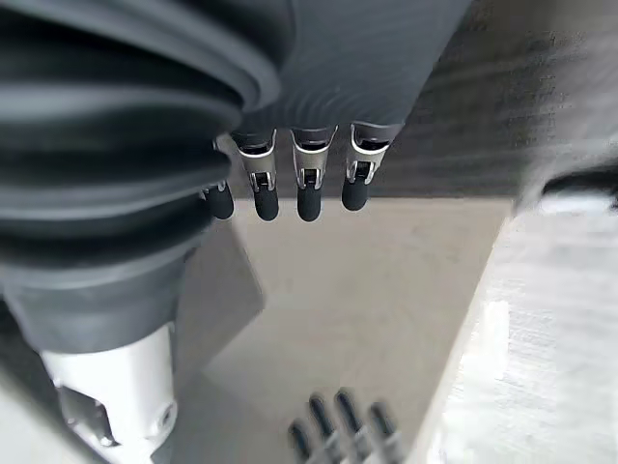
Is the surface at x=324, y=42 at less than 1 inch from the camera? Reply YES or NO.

NO.

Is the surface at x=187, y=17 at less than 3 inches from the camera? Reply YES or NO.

YES.

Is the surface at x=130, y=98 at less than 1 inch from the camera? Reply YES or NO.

NO.

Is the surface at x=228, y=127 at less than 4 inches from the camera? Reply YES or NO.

YES.

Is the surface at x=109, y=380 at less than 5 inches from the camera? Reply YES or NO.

YES.

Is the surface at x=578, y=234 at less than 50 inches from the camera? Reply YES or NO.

YES.

